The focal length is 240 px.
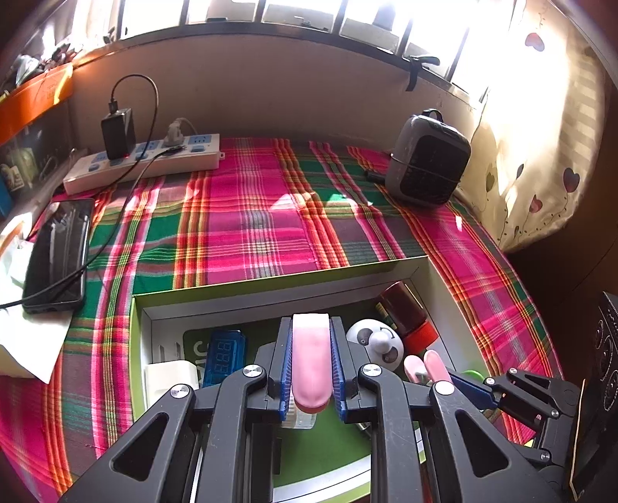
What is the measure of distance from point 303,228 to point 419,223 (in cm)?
17.1

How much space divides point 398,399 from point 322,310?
0.124 metres

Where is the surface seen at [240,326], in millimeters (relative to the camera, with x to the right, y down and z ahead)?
(-48, 45, 161)

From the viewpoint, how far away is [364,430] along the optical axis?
0.128m

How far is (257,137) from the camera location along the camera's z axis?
0.399 meters

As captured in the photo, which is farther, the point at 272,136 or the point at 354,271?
the point at 272,136

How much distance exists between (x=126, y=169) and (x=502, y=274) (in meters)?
0.567

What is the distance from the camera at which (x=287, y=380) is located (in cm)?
8.0

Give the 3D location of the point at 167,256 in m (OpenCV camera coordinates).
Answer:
(-0.123, -0.006, 0.183)

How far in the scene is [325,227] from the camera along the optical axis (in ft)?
0.826

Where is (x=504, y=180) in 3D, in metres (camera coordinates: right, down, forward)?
(0.461, -0.195, 0.393)

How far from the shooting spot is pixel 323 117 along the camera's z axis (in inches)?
15.55

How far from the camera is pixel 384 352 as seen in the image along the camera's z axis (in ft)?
0.490

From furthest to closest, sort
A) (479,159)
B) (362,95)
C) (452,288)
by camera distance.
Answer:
(479,159)
(362,95)
(452,288)

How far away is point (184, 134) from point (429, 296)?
0.399 m

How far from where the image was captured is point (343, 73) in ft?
1.090

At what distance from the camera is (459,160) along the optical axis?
26.5 centimetres

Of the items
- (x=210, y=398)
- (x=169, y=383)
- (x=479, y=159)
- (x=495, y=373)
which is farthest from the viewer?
(x=479, y=159)

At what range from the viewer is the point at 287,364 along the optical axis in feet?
0.279

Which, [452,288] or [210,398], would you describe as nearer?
[210,398]

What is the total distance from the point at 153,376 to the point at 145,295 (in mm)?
50

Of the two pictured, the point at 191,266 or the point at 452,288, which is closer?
the point at 191,266

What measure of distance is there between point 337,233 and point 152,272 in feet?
0.607
